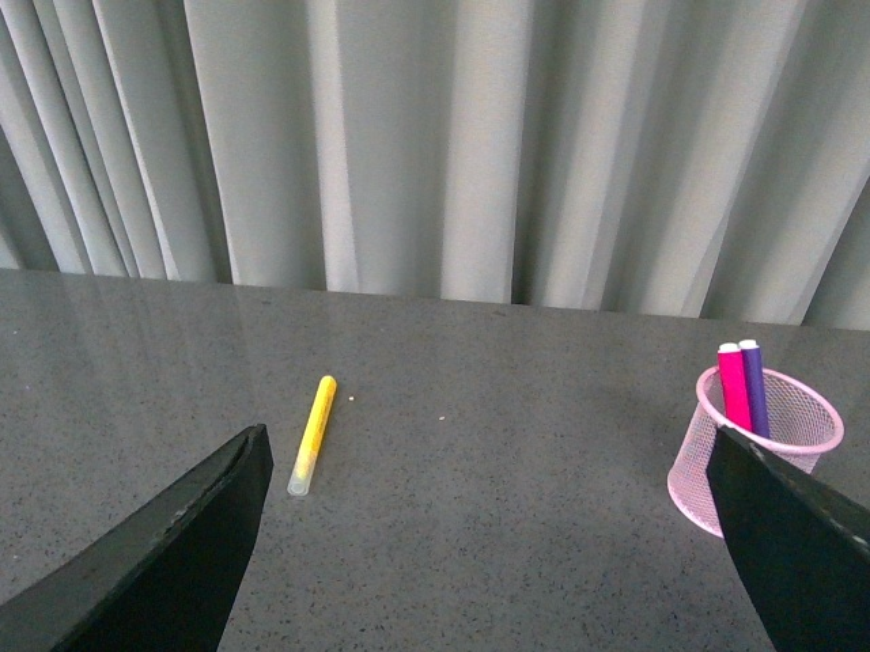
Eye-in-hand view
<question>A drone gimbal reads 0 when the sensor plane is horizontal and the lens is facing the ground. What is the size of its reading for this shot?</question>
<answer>60 deg</answer>
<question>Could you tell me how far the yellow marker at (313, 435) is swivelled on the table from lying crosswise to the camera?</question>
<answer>88 deg</answer>
